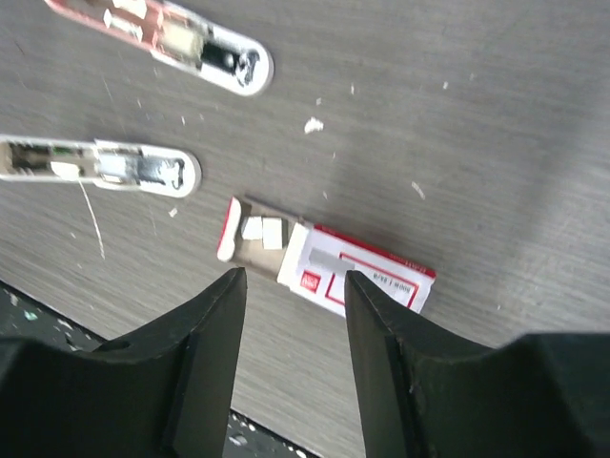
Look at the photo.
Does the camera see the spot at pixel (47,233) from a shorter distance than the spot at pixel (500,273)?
No.
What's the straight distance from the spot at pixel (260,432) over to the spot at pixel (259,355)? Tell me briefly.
They're about 2.2 in apart.
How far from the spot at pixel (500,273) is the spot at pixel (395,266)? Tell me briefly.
Around 2.0 in, point to point.
